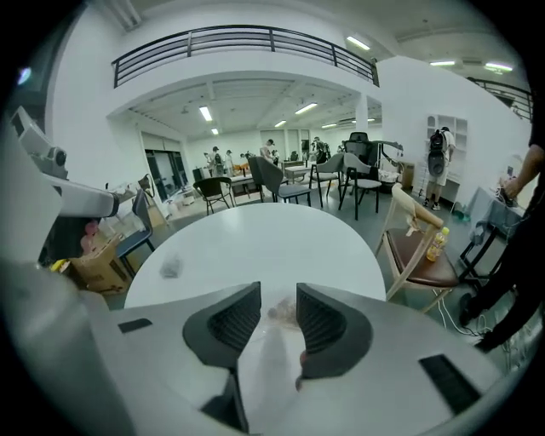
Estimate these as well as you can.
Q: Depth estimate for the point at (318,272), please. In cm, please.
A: approximately 22 cm
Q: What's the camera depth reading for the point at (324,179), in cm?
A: approximately 190 cm
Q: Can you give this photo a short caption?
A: Gripper over a round white table
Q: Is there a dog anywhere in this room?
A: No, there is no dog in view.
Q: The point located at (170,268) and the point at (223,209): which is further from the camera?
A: the point at (223,209)
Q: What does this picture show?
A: A wide, fisheye view shows a gripper with black jaws in front of a round white table, in a bright white-walled room with chairs, people in the background and a railed upper level.
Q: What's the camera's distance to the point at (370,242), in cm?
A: approximately 117 cm
